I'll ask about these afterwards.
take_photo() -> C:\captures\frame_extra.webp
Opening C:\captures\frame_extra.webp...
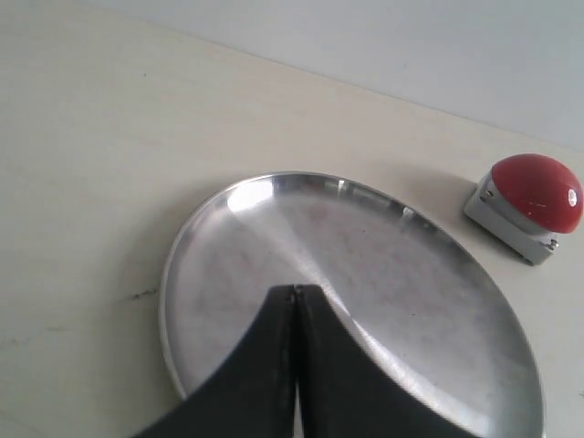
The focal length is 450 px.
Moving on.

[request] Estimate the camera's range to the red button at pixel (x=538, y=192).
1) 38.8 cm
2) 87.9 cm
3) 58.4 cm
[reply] 1)
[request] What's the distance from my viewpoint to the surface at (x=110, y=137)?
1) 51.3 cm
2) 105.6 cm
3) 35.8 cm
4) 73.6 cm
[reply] 3)
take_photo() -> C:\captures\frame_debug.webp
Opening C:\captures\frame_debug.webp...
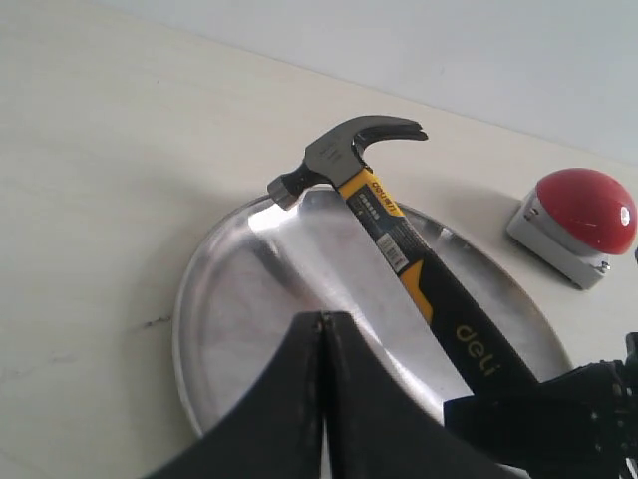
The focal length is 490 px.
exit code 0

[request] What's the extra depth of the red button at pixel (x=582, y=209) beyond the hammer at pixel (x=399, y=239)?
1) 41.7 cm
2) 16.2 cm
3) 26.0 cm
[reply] 2)
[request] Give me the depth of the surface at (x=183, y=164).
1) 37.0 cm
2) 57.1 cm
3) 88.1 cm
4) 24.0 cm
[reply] 1)
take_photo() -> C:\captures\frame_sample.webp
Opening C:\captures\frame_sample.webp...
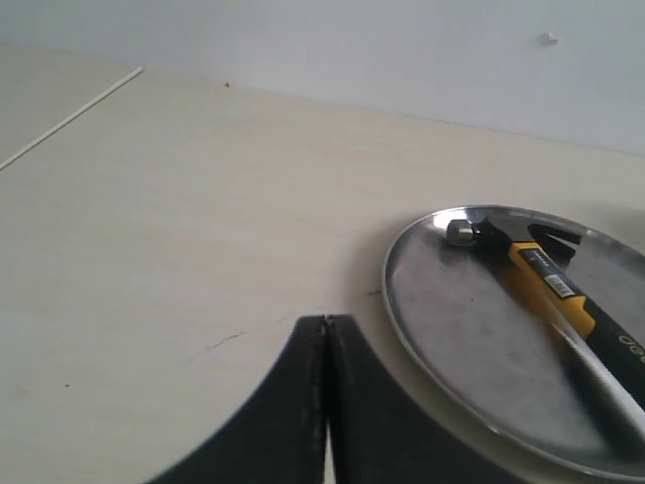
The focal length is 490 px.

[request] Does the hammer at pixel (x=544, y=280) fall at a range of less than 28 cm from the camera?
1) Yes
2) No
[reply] 2)
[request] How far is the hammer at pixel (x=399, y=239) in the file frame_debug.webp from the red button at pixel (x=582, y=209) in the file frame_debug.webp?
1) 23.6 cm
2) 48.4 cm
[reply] 1)
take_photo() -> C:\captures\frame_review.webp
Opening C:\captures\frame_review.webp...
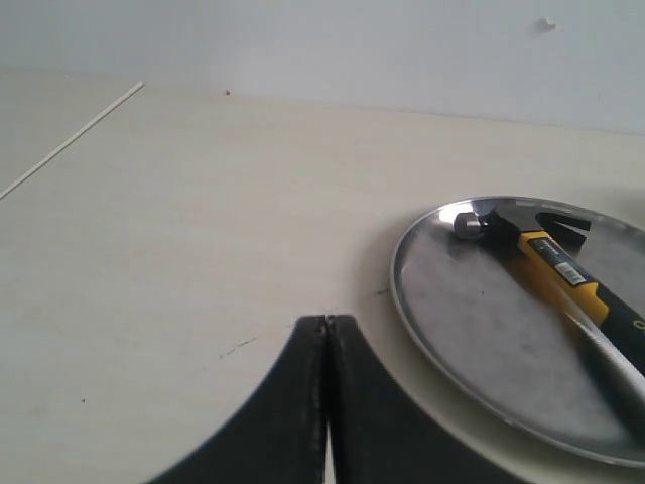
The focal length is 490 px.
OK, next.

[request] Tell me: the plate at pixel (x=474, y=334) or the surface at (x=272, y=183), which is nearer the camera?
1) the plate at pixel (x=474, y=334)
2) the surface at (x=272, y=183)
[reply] 1)
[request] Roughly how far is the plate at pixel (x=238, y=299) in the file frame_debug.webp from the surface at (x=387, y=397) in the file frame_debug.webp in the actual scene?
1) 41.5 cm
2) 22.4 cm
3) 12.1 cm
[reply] 2)
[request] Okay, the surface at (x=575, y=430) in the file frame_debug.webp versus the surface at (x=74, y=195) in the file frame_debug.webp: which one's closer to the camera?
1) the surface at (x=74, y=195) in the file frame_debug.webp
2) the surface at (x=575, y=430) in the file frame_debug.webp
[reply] 2)
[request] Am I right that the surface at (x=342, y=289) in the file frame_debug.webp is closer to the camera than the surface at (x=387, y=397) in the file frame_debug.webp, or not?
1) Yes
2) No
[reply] 2)
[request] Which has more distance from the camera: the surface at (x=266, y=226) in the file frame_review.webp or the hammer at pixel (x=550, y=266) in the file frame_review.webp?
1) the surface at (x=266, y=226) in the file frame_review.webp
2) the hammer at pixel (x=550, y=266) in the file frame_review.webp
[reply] 1)
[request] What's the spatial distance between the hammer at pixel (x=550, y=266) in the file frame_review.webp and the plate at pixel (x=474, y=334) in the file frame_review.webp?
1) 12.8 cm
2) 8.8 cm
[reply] 2)
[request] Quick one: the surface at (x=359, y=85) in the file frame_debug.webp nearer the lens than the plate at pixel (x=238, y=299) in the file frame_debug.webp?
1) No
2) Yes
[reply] 1)
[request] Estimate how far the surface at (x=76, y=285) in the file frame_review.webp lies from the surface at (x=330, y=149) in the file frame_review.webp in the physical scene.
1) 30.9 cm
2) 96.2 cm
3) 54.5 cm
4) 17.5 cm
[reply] 1)
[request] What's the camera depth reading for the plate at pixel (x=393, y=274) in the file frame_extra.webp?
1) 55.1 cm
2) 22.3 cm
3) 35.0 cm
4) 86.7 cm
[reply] 3)
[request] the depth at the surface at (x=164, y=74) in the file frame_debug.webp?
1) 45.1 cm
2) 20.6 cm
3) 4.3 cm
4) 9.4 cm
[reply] 1)
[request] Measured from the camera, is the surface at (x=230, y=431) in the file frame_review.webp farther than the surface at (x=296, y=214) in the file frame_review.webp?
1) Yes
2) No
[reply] 2)
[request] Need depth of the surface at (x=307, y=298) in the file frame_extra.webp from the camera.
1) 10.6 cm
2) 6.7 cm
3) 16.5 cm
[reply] 1)
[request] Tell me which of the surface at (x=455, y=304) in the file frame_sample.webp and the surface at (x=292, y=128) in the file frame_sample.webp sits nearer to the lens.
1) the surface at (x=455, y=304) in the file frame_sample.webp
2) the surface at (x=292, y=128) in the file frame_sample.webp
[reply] 1)
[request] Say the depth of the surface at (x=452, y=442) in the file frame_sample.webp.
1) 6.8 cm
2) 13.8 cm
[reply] 1)
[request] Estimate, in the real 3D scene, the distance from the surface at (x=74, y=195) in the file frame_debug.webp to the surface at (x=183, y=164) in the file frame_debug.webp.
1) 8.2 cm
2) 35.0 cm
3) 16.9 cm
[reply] 1)
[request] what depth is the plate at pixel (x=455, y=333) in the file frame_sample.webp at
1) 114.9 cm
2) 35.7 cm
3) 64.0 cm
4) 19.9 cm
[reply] 2)
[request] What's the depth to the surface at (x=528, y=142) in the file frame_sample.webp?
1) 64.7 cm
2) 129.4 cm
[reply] 1)
